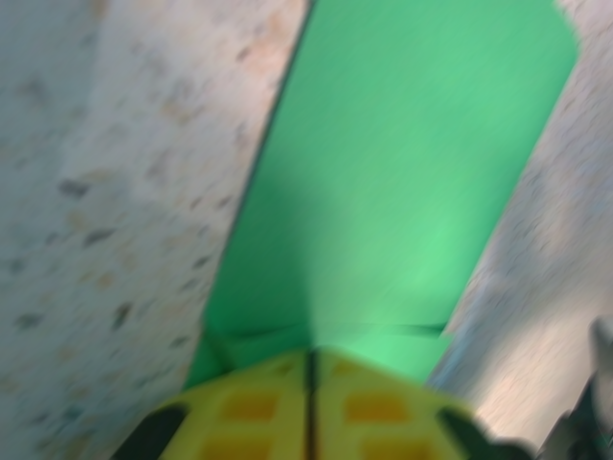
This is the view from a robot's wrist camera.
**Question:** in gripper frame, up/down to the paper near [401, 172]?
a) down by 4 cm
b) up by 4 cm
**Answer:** b) up by 4 cm

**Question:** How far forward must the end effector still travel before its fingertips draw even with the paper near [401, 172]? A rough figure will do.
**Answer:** 2 cm.

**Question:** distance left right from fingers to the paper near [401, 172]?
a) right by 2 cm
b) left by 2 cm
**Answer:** a) right by 2 cm

